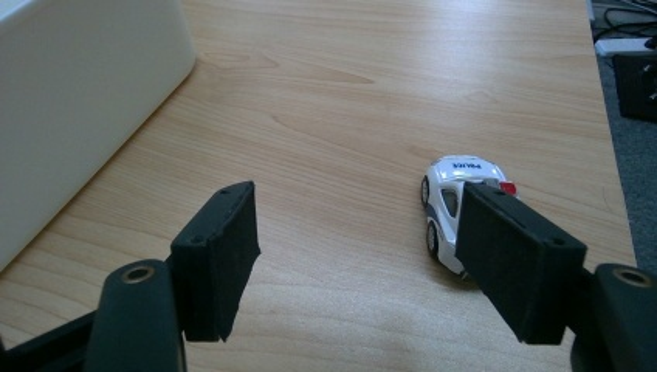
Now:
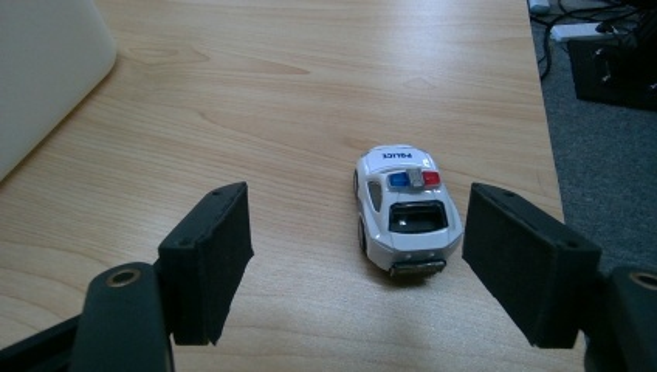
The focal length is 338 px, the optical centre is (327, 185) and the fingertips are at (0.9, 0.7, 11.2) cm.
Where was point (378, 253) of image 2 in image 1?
[452, 257]
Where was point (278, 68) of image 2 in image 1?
[343, 77]
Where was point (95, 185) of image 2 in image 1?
[179, 178]
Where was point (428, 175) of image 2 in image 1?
[504, 186]
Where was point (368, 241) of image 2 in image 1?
[441, 244]
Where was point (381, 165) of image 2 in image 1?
[453, 173]
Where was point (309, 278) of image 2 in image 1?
[380, 276]
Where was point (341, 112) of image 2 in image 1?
[406, 121]
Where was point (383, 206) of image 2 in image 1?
[457, 213]
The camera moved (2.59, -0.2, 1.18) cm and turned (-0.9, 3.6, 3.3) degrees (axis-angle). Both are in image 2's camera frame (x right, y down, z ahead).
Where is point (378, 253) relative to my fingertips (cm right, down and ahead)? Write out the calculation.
In image 1: (452, 257)
Lens distortion: small
Without the rotation = (452, 257) rotated by (0.9, -3.6, -3.3) degrees = (432, 243)
Disparity in x = 432 - 378 = 54 px
Pixels from centre = 432 - 327 = 105 px
Depth = (focal length * move right - pixels from centre * move ahead) / disparity = (338 * 2.59 - 105 * 1.18) / 54 = (875.42 - 123.9) / 54 = 751.52 / 54 = 13.9 cm
Right of the camera = (x - centre x) * depth / focal length = (378 - 327) * 13.9 / 338 = 2.1 cm
Down from the camera = (y - centre y) * depth / focal length = (253 - 185) * 13.9 / 338 = 2.8 cm
From the fingertips = (right, down, depth) - fingertips = (2.1, 2.8, 13.9) - (0.9, 0.7, 11.2) = (1.2, 2.1, 2.7) cm
Would the fingertips close on that exact spot? no
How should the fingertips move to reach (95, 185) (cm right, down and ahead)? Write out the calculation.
In image 1: (179, 178)
Lens distortion: small
Without the rotation = (179, 178) rotated by (0.9, -3.6, -3.3) degrees = (153, 182)
Disparity in x = 153 - 95 = 58 px
Pixels from centre = 153 - 327 = -174 px
Depth = (focal length * move right - pixels from centre * move ahead) / disparity = (338 * 2.59 - (-174) * 1.18) / 58 = (875.42 - (-205.32)) / 58 = 1080.74 / 58 = 18.6 cm
Right of the camera = (x - centre x) * depth / focal length = (95 - 327) * 18.6 / 338 = -12.8 cm
Down from the camera = (y - centre y) * depth / focal length = (185 - 185) * 18.6 / 338 = 0.0 cm
From the fingertips = (right, down, depth) - fingertips = (-12.8, 0.0, 18.6) - (0.9, 0.7, 11.2) = (-13.7, -0.7, 7.4) cm
Would the fingertips close on that exact spot? no
